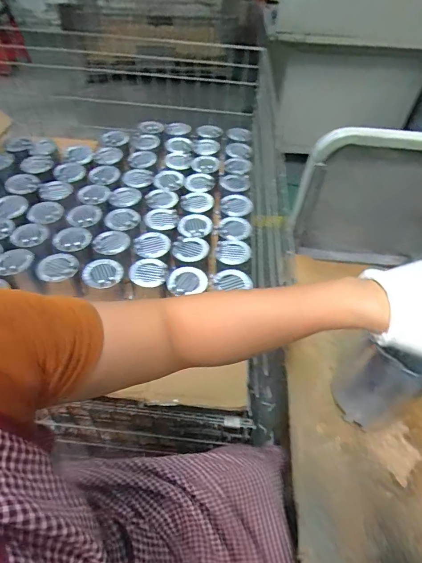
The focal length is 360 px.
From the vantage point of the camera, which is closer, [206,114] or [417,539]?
[417,539]

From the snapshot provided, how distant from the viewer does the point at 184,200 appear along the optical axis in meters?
1.009

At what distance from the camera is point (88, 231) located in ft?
2.979

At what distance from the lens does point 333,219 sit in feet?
2.085

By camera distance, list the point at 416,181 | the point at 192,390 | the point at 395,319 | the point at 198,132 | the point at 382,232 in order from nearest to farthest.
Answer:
the point at 395,319 < the point at 416,181 < the point at 382,232 < the point at 192,390 < the point at 198,132

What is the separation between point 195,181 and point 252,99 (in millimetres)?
438

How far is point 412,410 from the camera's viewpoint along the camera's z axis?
473mm

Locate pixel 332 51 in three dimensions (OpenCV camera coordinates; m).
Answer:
(0.571, -1.080, 1.672)

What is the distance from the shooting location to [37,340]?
0.834 ft

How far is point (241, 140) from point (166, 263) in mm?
626

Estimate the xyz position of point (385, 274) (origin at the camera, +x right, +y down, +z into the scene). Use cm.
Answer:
(17.2, -0.7, 35.0)

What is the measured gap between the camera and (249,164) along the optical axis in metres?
1.154

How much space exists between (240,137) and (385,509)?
116.8 centimetres

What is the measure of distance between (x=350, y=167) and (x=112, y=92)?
2.438 metres

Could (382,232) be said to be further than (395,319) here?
Yes

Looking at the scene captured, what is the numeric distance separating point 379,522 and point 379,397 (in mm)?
132

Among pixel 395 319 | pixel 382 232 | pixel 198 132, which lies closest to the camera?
pixel 395 319

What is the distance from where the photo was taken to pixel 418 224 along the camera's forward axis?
618 millimetres

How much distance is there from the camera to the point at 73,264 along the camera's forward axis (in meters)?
0.817

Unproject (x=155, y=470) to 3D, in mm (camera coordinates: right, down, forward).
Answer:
(-82, 278, 523)

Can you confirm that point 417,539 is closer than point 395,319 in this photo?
No

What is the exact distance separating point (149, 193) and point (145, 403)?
1.896 feet

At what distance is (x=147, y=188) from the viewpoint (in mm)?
1040
